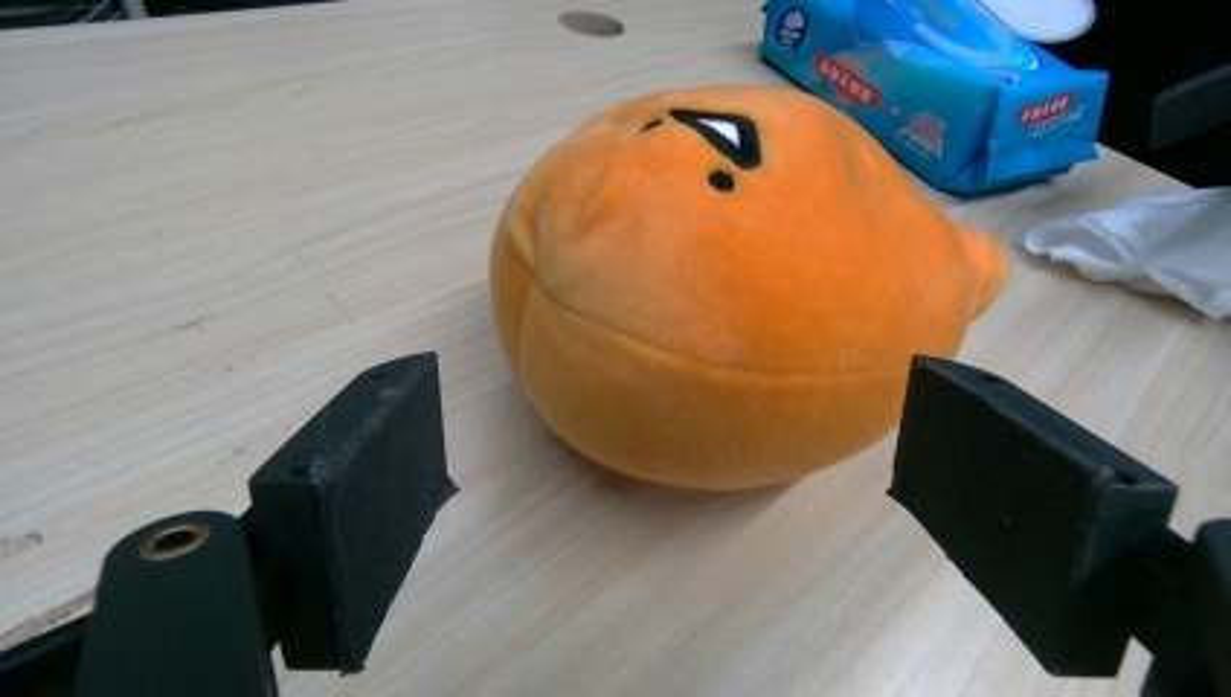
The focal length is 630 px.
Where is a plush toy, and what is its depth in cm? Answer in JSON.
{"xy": [733, 268], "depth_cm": 13.1}
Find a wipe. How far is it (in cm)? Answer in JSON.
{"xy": [971, 106], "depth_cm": 34.1}
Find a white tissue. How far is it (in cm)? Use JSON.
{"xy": [1151, 245], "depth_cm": 31.4}
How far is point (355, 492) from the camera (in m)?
0.070
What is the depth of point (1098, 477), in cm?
6.5
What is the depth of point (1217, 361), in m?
0.298
